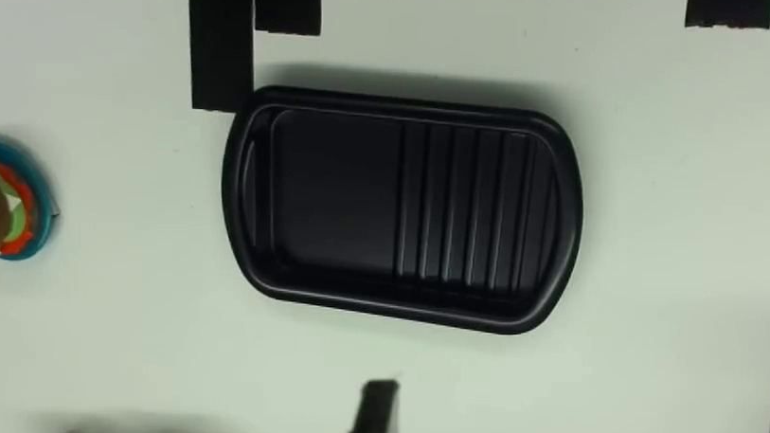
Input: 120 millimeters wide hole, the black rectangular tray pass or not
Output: No.
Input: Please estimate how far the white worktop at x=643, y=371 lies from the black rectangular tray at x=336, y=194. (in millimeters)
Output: 257
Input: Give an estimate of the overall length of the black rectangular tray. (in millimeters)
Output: 258
